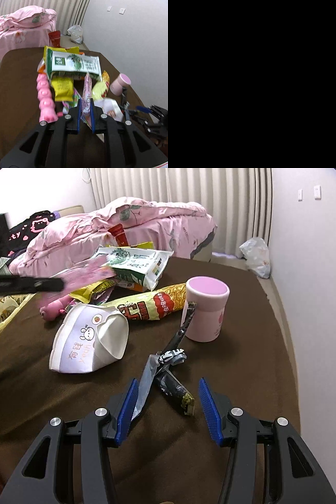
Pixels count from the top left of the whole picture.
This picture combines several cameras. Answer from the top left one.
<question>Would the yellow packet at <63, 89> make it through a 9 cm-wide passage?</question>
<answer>Yes.</answer>
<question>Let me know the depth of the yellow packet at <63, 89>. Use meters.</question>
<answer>0.170</answer>
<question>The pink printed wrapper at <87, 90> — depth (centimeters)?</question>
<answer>13.3</answer>
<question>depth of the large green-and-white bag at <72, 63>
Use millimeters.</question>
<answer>196</answer>
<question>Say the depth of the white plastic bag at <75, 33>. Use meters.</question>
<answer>1.493</answer>
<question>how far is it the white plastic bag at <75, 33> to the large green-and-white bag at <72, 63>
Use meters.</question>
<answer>1.653</answer>
